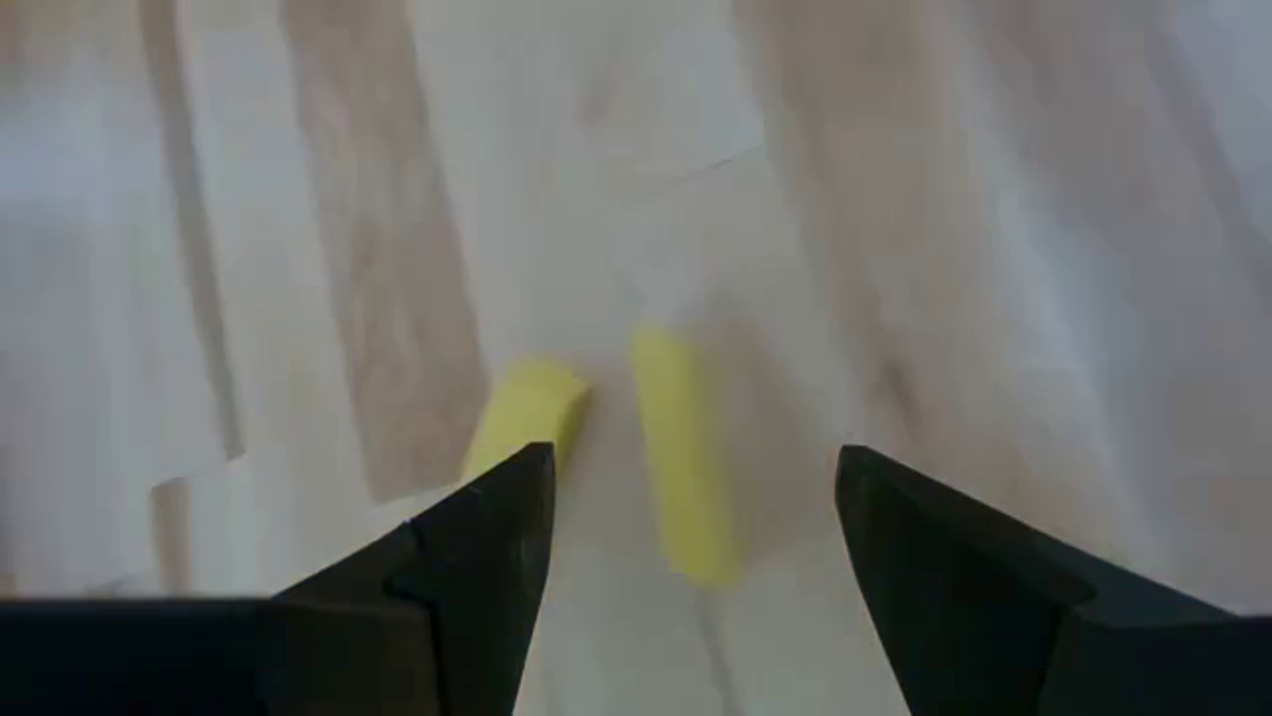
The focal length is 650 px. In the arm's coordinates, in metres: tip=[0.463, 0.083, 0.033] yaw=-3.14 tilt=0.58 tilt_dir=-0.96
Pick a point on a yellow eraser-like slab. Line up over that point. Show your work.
Yellow eraser-like slab: at (672, 390)
Spot straight below the gripper: (744, 459)
Offset right in the image ≈ -0.016 m
Offset up in the image ≈ 0.015 m
Image right, in the arm's axes = (cos(yaw), sin(yaw)) = (cos(-3.14), sin(-3.14)) = (-1.000, -0.002)
Image up, in the arm's axes = (-sin(yaw), cos(yaw)) = (0.002, -1.000)
Move = offset right * image right + offset up * image up = -0.016 * (-1.000, -0.002) + 0.015 * (0.002, -1.000) = (0.016, -0.015) m
Target = tip + move = (0.463, 0.083) + (0.016, -0.015) = (0.479, 0.068) m
Length of the move = sqrt(0.016^2 + (-0.015)^2) = 0.022 m
Already lined up (within 0.02 m)? 0.022 >= 0.02, so no
